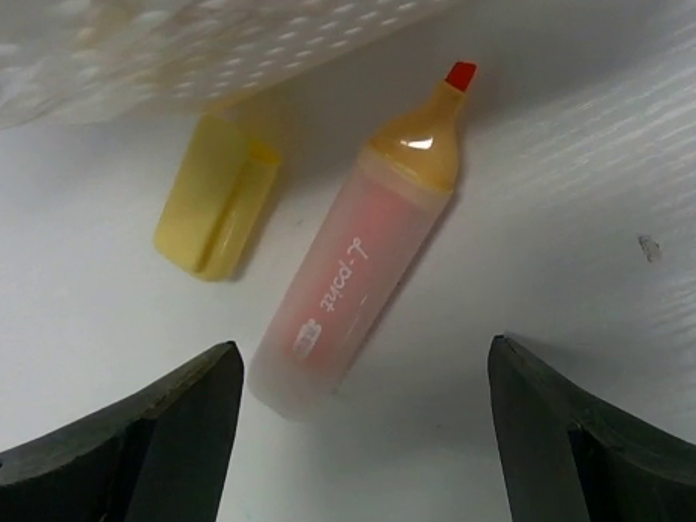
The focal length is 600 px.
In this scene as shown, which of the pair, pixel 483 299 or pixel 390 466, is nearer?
pixel 483 299

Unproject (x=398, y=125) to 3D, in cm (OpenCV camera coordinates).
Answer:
(1.1, -3.0, 13.5)

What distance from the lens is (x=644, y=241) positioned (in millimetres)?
131

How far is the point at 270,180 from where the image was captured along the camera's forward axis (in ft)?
0.512

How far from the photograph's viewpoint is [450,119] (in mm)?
132

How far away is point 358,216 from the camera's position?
14.4cm

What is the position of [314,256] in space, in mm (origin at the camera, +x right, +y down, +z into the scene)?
(-8, -1, 154)

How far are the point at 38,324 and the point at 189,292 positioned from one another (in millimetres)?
64

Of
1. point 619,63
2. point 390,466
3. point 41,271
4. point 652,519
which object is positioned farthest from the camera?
point 41,271

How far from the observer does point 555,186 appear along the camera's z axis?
13.6cm

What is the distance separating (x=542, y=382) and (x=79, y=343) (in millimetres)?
156

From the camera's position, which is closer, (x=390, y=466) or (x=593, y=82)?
(x=593, y=82)

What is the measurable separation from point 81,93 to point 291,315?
0.078 meters

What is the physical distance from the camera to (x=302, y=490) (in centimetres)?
18.6

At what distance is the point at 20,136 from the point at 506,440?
0.166 meters

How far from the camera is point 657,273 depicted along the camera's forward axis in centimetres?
13.2

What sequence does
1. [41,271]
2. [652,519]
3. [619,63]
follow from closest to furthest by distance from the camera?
[652,519], [619,63], [41,271]

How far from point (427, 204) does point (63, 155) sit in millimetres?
115

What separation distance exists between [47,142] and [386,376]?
122 millimetres

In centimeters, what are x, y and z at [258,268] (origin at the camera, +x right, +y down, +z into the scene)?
(-2.5, 0.2, 17.0)

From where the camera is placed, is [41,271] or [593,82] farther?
[41,271]

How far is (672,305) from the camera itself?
0.435 feet

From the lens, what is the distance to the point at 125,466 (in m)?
0.086
